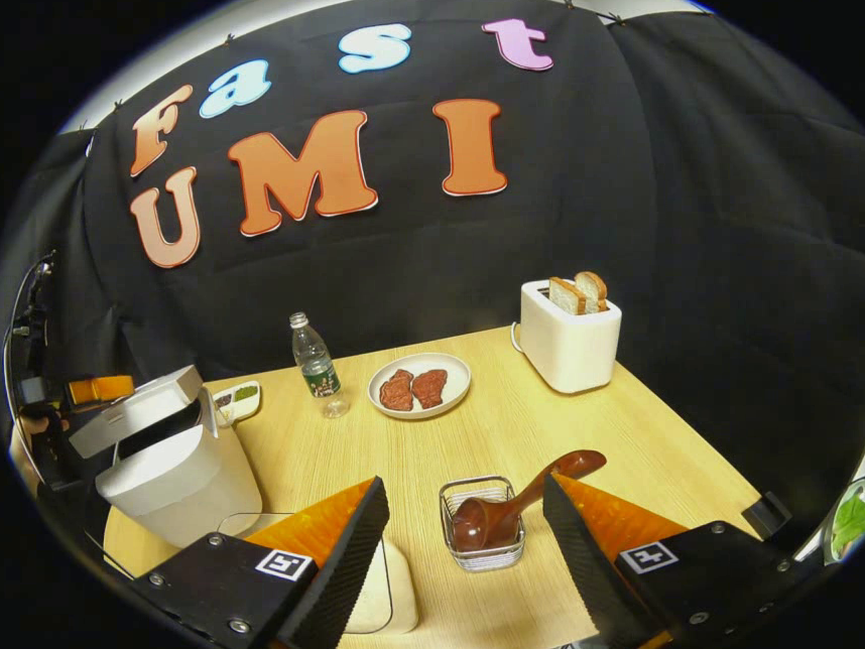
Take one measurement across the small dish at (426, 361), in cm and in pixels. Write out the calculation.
Physical size ≈ 20.1 cm
Opposite edges: (369, 398), (470, 373)
Size in pixels = √((470 − 369)² + (398 − 373)²) = 104 px
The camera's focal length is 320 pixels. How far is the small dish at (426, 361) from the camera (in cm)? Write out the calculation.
Depth = focal length × physical size ÷ size in pixels = 320 × 20.1 ÷ 104 = 61.8 cm
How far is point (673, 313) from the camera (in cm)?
75.0
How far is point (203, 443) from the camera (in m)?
0.259
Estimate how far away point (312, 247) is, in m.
0.685
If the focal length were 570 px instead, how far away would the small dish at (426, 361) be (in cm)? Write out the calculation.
Depth = focal length × physical size ÷ size in pixels = 570 × 20.1 ÷ 104 = 110.2 cm
